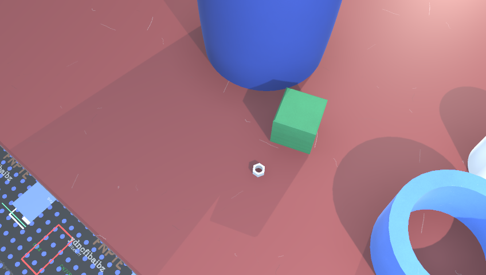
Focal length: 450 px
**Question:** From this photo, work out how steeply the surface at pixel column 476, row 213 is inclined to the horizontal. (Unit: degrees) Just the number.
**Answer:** 90

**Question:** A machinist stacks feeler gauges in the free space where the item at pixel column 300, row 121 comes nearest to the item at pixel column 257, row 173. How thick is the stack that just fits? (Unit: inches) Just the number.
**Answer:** 1.0

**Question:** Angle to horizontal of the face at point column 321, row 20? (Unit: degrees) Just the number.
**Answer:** 89

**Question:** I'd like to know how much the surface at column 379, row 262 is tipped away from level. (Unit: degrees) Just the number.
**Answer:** 90

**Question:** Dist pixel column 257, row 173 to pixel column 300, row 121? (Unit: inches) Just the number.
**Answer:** 2.2

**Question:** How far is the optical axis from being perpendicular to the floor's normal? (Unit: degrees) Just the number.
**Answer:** 61

